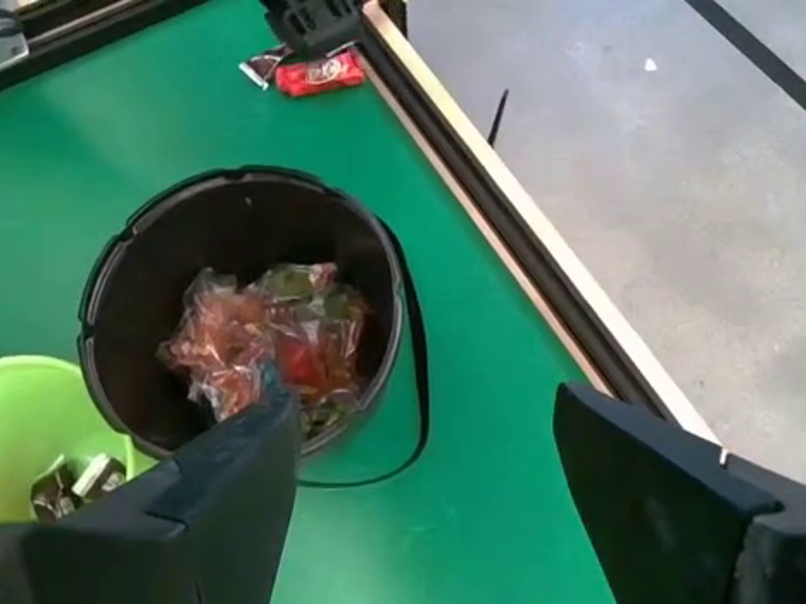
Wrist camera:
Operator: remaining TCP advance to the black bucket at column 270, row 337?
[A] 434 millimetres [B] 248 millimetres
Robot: [B] 248 millimetres
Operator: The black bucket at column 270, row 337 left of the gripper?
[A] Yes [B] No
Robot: [A] Yes
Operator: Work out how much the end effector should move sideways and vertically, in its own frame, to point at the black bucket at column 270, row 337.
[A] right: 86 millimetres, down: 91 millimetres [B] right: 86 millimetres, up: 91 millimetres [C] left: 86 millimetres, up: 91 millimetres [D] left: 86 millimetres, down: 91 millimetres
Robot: [D] left: 86 millimetres, down: 91 millimetres
